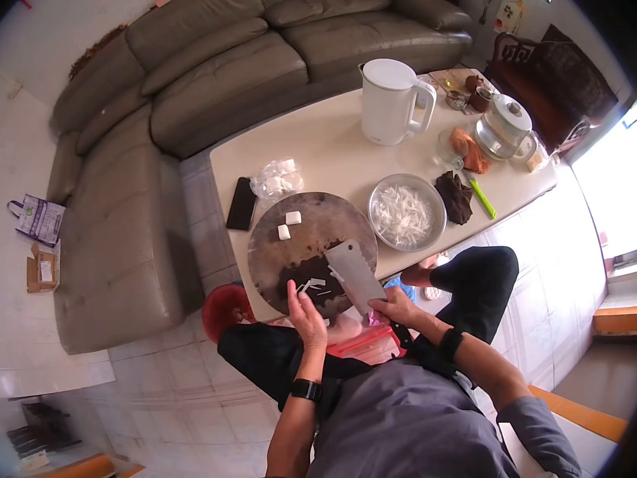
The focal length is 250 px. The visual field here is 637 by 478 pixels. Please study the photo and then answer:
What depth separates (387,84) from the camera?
1.548 ft

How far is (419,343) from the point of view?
462mm

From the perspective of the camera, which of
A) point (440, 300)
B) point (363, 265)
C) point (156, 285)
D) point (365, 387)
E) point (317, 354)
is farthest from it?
point (440, 300)

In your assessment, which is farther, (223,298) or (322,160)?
(223,298)

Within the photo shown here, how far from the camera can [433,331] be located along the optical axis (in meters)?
0.399

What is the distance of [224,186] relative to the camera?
0.700 metres

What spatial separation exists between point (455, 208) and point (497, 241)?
0.731m

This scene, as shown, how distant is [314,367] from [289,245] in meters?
0.292

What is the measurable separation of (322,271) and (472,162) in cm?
55.2

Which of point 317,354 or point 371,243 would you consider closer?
point 317,354

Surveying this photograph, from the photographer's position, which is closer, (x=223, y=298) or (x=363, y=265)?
(x=363, y=265)

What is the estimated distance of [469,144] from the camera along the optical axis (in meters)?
0.598

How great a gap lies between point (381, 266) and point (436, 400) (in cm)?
33.5

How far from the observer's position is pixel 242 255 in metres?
0.613

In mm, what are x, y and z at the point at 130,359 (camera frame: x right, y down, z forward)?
(-1196, 768, 1081)

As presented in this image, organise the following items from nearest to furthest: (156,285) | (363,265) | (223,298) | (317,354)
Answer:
(317,354), (363,265), (156,285), (223,298)

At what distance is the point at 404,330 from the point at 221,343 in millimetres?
464

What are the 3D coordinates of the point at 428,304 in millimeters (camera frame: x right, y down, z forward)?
(502, 286, 998)

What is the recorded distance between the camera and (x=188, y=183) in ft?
4.146

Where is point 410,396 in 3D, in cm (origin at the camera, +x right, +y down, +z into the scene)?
(14.4, 23.1, 29.2)

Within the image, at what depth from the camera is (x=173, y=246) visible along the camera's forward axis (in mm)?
959

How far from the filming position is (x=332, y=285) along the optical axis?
0.558 m

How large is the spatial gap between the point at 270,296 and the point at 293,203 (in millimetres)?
242
